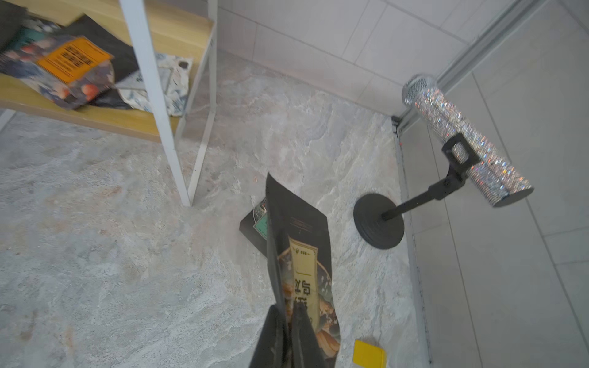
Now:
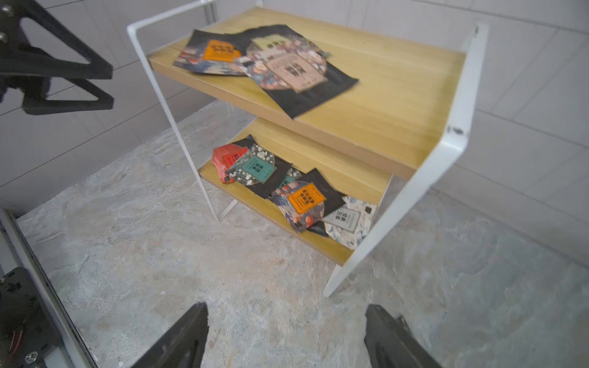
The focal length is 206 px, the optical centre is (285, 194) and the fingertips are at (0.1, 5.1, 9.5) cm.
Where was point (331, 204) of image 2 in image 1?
[125, 63]
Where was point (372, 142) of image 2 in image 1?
out of view
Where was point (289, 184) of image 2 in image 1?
[36, 43]
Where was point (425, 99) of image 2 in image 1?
out of view
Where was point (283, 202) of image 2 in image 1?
[30, 71]
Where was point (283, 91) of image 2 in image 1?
out of view
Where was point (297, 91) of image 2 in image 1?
out of view
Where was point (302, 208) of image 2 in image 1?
[71, 74]
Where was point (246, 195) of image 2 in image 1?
out of view
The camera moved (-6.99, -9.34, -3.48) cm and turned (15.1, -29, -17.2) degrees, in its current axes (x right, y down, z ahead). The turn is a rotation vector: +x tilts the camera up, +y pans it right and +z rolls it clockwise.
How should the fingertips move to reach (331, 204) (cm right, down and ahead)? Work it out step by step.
Same point in image 1: (125, 63)
Lens distortion: small, but non-square pixels can throw off triangulation
Depth: about 31.8 cm
Right of the camera = (x - centre x) * depth / focal length = (331 - 285) * 31.8 / 206 = 7.1 cm
Down from the camera = (y - centre y) * depth / focal length = (204 - 194) * 31.8 / 206 = 1.5 cm
From the fingertips = (right, down, depth) - fingertips = (7.1, 1.5, 31.8) - (0.1, 5.1, 9.5) = (7.0, -3.6, 22.3) cm
If I closed now, would that point be between the fingertips? no
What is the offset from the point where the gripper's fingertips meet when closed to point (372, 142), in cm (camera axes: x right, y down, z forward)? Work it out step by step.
Same point in image 1: out of view, so can't triangulate
Depth: about 14.1 cm
Right of the camera: about 6.0 cm
Down from the camera: about -3.4 cm
From the fingertips = (right, down, depth) - fingertips = (6.0, -3.4, 14.1) - (0.1, 5.1, 9.5) = (5.9, -8.5, 4.6) cm
If I closed now, would that point be between the fingertips? no
